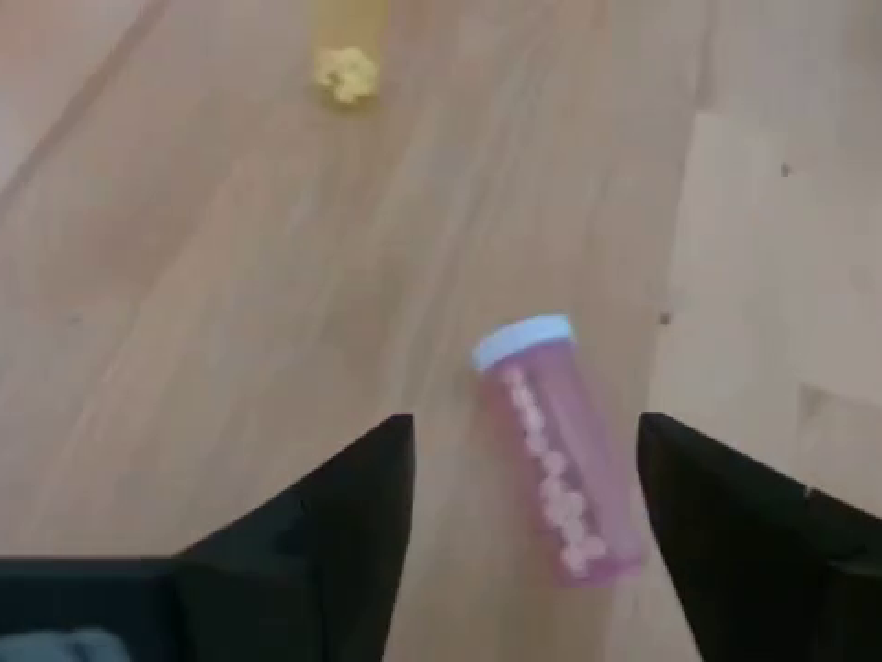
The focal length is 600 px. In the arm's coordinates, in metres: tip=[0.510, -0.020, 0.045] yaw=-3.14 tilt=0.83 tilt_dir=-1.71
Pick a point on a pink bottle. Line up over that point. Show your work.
Pink bottle: at (552, 471)
Spot straight below the gripper: (480, 490)
Error right in the image ≈ 0.019 m
Error up in the image ≈ 0.004 m
Image right, in the arm's axes = (cos(yaw), sin(yaw)) = (cos(-3.14), sin(-3.14)) = (-1.000, -0.002)
Image up, in the arm's axes = (-sin(yaw), cos(yaw)) = (0.002, -1.000)
Move = error right * image right + error up * image up = 0.019 * (-1.000, -0.002) + 0.004 * (0.002, -1.000) = (-0.019, -0.004) m
Target = tip + move = (0.510, -0.020) + (-0.019, -0.004) = (0.491, -0.024) m
Length of the move = sqrt((-0.019)^2 + (-0.004)^2) = 0.019 m
Already lined up (within 0.02 m)? 0.019 < 0.02, so yes
